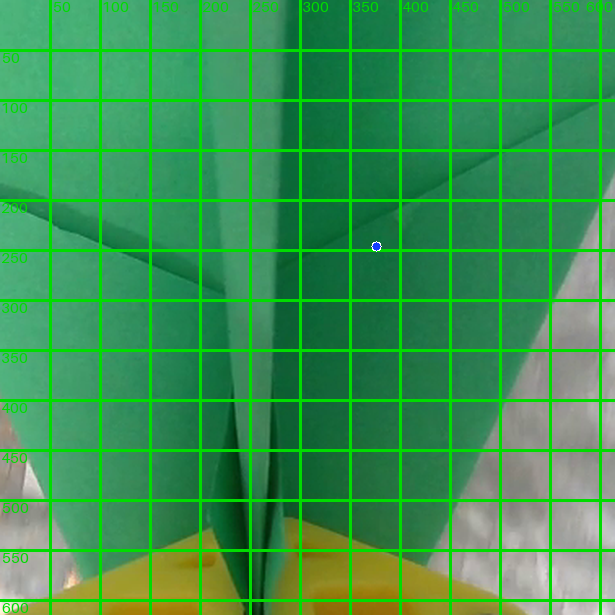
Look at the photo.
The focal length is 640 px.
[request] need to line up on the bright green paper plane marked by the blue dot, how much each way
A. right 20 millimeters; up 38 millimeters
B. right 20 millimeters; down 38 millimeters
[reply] A
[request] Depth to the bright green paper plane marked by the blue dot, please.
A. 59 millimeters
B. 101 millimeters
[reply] B
